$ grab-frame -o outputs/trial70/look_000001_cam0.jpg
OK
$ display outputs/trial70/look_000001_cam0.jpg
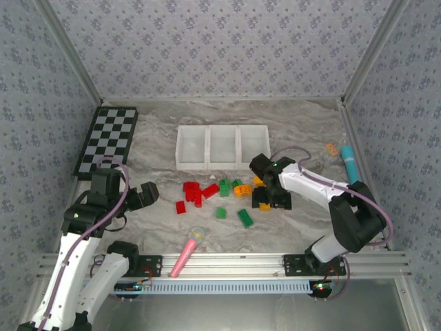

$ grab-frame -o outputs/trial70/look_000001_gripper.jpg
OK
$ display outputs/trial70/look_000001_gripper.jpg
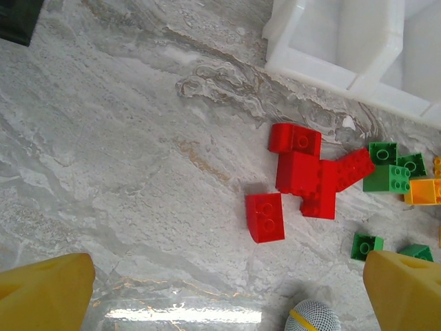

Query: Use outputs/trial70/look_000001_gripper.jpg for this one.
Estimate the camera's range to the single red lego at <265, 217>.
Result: 10.7 inches
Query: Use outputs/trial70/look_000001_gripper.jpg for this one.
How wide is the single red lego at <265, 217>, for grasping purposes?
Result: 1.4 inches
